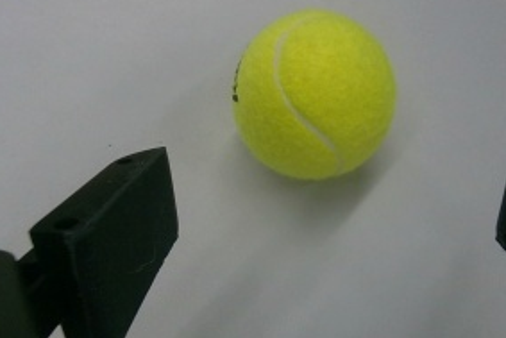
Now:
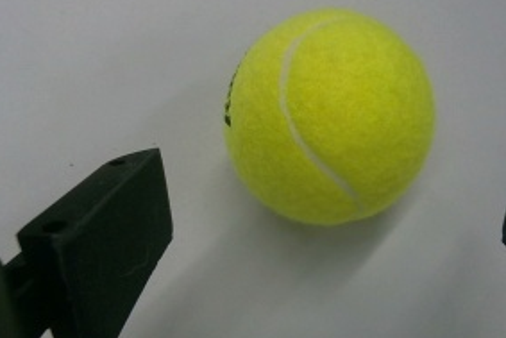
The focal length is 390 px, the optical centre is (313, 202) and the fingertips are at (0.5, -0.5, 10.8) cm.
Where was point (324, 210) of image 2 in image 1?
[312, 161]
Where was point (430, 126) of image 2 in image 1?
[390, 94]
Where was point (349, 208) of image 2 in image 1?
[332, 159]
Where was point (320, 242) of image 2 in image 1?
[313, 198]
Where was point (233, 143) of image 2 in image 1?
[240, 115]
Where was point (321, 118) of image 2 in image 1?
[305, 88]
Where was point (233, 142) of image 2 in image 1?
[240, 113]
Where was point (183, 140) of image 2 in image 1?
[197, 124]
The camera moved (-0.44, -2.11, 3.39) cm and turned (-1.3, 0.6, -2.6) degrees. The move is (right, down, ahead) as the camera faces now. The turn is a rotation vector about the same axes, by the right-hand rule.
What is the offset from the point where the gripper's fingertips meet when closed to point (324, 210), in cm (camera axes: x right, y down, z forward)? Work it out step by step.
Same point in image 1: (312, 161)
Lens distortion: small
Corrected for the turn = (312, 161) rotated by (1.3, -0.6, 2.6) degrees = (310, 152)
Parallax in y = 152 − 210 = -58 px
Pixels from centre = 152 − 202 = -50 px
Depth = (focal length × move down − pixels from centre × move ahead) / parallax = (390 × (-2.11) − (-50) × 3.39) / (-58) = (-822.9 − (-169.5)) / (-58) = -653.4 / (-58) = 11.3 cm
Right of the camera = (x − centre x) × depth / focal length = (324 − 313) × 11.3 / 390 = 0.3 cm
Down from the camera = (y − centre y) × depth / focal length = (210 − 202) × 11.3 / 390 = 0.2 cm
Offset = (right, down, depth) − fingertips = (0.3, 0.2, 11.3) − (0.5, -0.5, 10.8) = (-0.2, 0.7, 0.5) cm
Would closing now pinch that exact spot? yes
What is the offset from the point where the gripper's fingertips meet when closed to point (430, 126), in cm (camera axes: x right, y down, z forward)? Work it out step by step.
Same point in image 1: (390, 94)
Lens distortion: small
Corrected for the turn = (390, 94) rotated by (1.3, -0.6, 2.6) degrees = (391, 88)
Parallax in x = 391 − 430 = -39 px
Pixels from centre = 391 − 313 = 78 px
Depth = (focal length × move right − pixels from centre × move ahead) / parallax = (390 × (-0.44) − 78 × 3.39) / (-39) = (-171.6 − 264.42) / (-39) = -436.02 / (-39) = 11.2 cm
Right of the camera = (x − centre x) × depth / focal length = (430 − 313) × 11.2 / 390 = 3.4 cm
Down from the camera = (y − centre y) × depth / focal length = (126 − 202) × 11.2 / 390 = -2.2 cm
Offset = (right, down, depth) − fingertips = (3.4, -2.2, 11.2) − (0.5, -0.5, 10.8) = (2.9, -1.7, 0.4) cm
Would closing now pinch that exact spot? maybe
